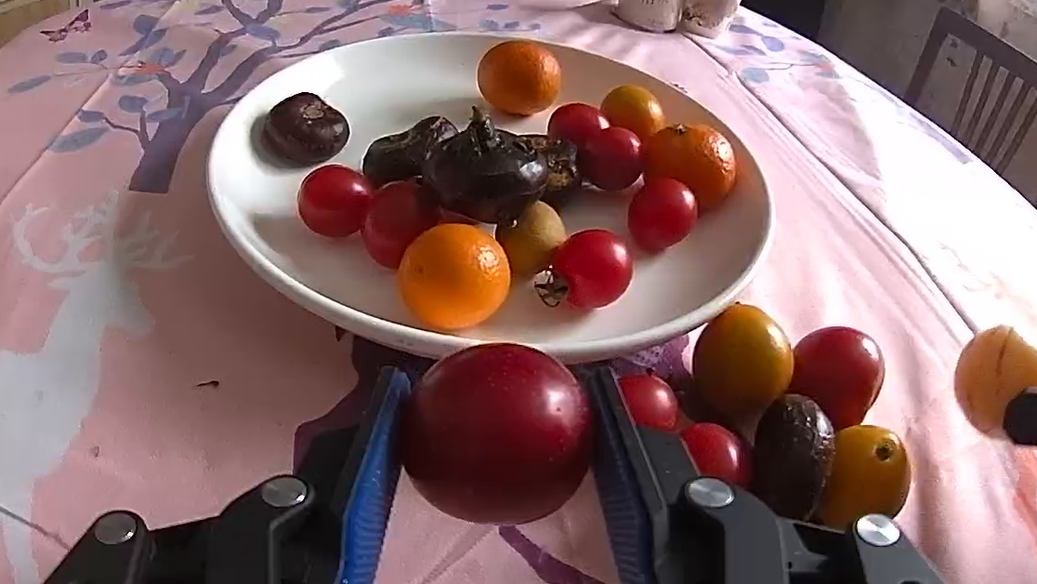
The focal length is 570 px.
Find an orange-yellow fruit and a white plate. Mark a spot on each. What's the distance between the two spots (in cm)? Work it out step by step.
Orange-yellow fruit: at (453, 267), depth ≈ 17.9 cm
White plate: at (391, 83), depth ≈ 32.5 cm
Gap across the image ≈ 11.3 cm
Depth gap = 32.5 − 17.9 = 14.6 cm
Total distance = √(gap across the image² + depth gap²) = √(11.3² + 14.6²) = 18.5 cm
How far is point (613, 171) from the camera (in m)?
0.257
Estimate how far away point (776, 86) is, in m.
0.448
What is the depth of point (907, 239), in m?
0.289
